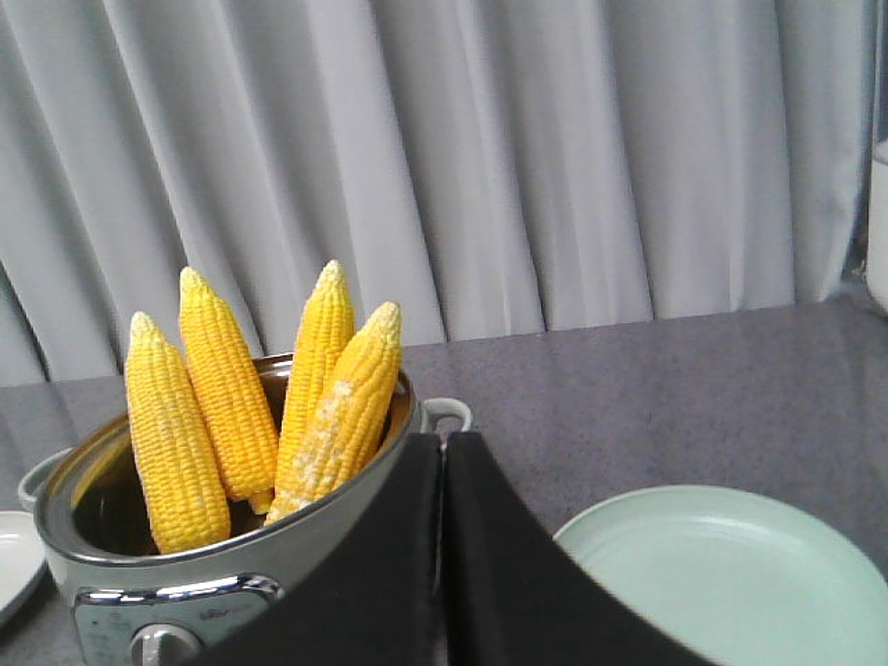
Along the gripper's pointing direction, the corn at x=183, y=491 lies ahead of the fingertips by 27.6 cm.
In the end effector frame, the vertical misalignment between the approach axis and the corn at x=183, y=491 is 19.7 cm down.
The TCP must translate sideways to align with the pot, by 14.5 cm to the left.
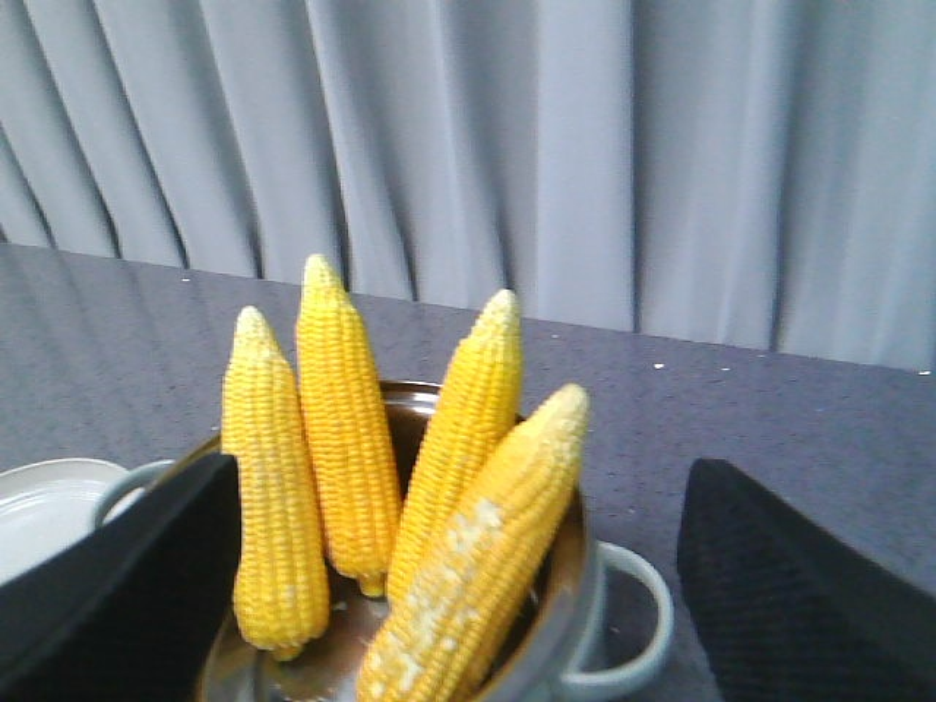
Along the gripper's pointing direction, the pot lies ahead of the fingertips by 12.0 cm.
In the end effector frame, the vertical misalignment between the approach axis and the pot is 14.6 cm down.
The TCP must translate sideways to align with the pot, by 3.5 cm to the right.
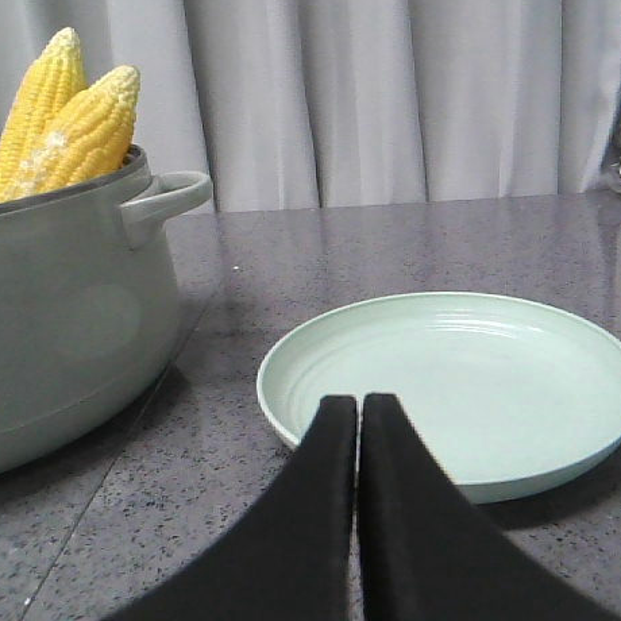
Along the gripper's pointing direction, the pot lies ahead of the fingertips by 18.1 cm.
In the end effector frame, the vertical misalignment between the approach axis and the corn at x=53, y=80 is 3.5 cm up.
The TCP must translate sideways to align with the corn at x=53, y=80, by 18.7 cm to the left.
